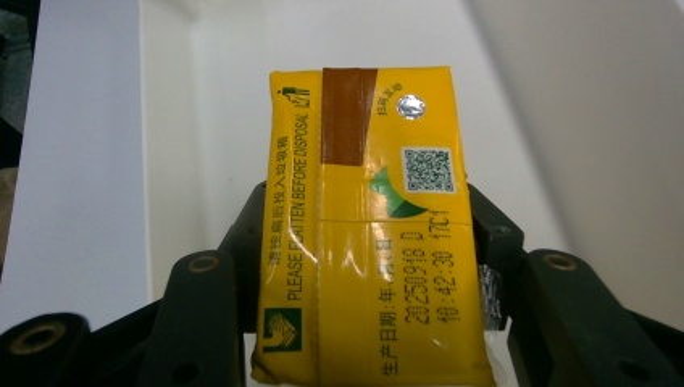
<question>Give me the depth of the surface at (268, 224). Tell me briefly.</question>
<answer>7.5 centimetres, roughly.</answer>
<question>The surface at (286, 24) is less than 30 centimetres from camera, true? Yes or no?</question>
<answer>yes</answer>
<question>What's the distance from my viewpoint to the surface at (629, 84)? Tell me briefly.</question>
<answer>Maybe 12.4 centimetres.</answer>
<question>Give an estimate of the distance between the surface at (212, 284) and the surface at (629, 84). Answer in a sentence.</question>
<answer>It comes to 15.1 centimetres.</answer>
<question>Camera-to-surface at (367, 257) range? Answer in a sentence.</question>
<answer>I'd estimate 7.0 centimetres.</answer>
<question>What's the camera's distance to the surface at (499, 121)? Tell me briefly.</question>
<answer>Roughly 18.3 centimetres.</answer>
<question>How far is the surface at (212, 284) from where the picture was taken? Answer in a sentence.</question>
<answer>The camera is 6.5 centimetres from the surface at (212, 284).</answer>
